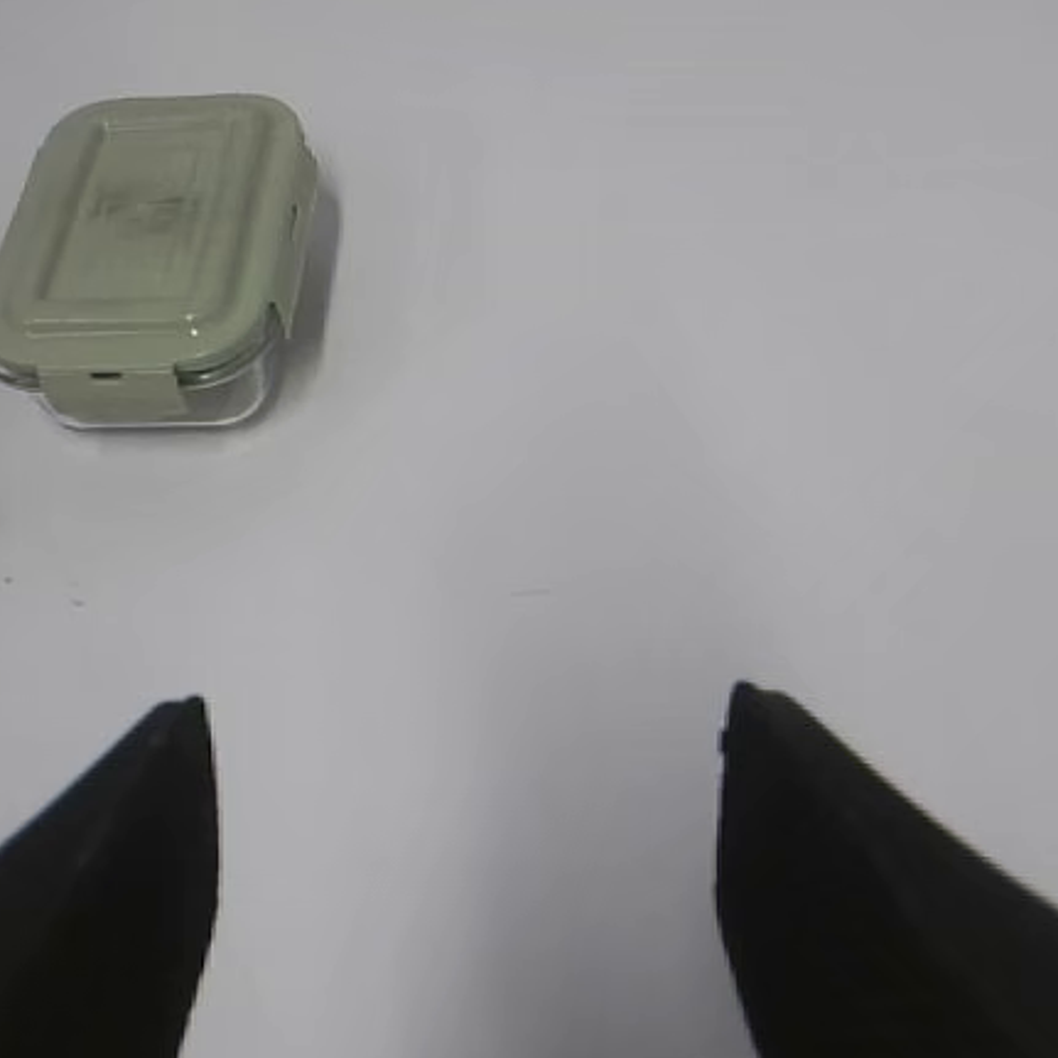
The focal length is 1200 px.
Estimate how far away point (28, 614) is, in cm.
40.6
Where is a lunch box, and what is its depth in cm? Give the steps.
Location: (143, 249)
Endpoints: (8, 226), (300, 292)
Size in the image = sqrt((300 - 8)**2 + (292 - 226)**2) = 299 px
Real size ~ 10.7 cm
Depth = focal length * real size / size in the image = 1200 * 10.7 / 299 = 42.9 cm
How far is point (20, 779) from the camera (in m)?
0.372
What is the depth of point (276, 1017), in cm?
32.7
